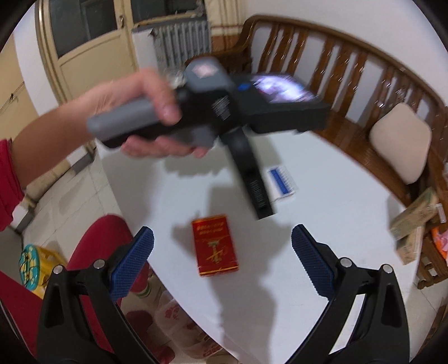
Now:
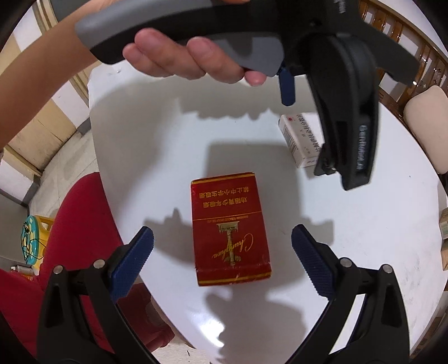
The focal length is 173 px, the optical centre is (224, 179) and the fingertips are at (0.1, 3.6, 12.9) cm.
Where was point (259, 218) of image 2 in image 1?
[229, 238]
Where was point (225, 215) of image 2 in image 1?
[212, 237]
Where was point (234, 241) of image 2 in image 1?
[217, 250]
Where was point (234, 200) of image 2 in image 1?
[215, 230]
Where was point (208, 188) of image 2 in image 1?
[201, 224]
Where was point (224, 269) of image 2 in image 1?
[213, 265]
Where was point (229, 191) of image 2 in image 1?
[213, 225]
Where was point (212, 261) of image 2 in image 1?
[206, 261]
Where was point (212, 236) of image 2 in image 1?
[205, 248]
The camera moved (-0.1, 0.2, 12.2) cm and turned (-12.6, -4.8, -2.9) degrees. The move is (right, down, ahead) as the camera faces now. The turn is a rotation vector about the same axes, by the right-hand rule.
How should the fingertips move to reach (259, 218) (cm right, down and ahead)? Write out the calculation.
Match in image 1: (229, 238)
Lens distortion: too large to triangulate
Estimated depth ≈ 12.6 cm
Right of the camera = (x - centre x) · depth / focal length = (259 - 224) · 12.6 / 173 = 2.5 cm
Down from the camera = (y - centre y) · depth / focal length = (218 - 179) · 12.6 / 173 = 2.8 cm
From the fingertips = (right, down, depth) - fingertips = (2.5, 2.8, 12.6) - (0.1, 3.6, 12.9) = (2.4, -0.8, -0.3) cm
Between the fingers? maybe
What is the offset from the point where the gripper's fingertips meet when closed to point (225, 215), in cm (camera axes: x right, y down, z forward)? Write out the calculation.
Match in image 1: (212, 237)
Lens distortion: too large to triangulate
Estimated depth ≈ 12.9 cm
Right of the camera = (x - centre x) · depth / focal length = (225 - 224) · 12.9 / 173 = 0.1 cm
Down from the camera = (y - centre y) · depth / focal length = (215 - 179) · 12.9 / 173 = 2.7 cm
From the fingertips = (right, down, depth) - fingertips = (0.1, 2.7, 12.9) - (0.1, 3.6, 12.9) = (0.0, -0.9, 0.0) cm
Between the fingers? yes
